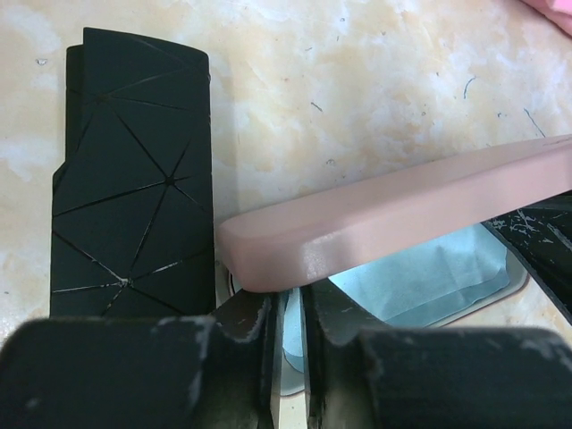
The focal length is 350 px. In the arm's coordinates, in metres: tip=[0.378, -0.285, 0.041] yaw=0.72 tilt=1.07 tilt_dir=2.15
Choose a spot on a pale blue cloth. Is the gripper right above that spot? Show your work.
Pale blue cloth: pixel (432, 281)
Going straight down, the gripper lands at: (292, 259)
Error right in the image ≈ 0.084 m
Error up in the image ≈ -0.009 m
Image right, in the arm's axes = (cos(yaw), sin(yaw)) = (cos(0.72), sin(0.72)) = (0.752, 0.659)
Image up, in the arm's axes = (-sin(yaw), cos(yaw)) = (-0.659, 0.752)
Move = error right × image right + error up × image up = 0.084 × (0.752, 0.659) + (-0.009) × (-0.659, 0.752) = (0.069, 0.049) m
Target = tip + move = (0.378, -0.285) + (0.069, 0.049) = (0.447, -0.236) m
Length of the move = √(0.069² + 0.049²) = 0.085 m
Lined up (within 0.02 m)? 0.085 ≥ 0.02, so no
